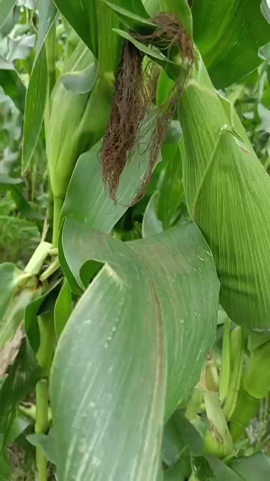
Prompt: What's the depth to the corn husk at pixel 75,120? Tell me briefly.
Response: Close to 699 mm.

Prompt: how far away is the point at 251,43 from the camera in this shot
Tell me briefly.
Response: Around 648 mm.

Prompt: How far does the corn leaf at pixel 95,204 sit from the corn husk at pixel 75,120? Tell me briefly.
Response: That's roughly 103 mm.

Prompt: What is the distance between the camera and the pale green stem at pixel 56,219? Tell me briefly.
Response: Roughly 795 mm.

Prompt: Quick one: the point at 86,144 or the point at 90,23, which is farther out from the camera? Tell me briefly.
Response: The point at 86,144 is farther.

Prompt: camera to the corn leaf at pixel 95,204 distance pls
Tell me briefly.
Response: That's 675 mm.

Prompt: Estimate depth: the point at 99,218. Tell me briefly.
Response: Maybe 674 mm.

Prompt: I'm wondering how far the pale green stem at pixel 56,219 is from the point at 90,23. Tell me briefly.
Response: About 269 mm apart.

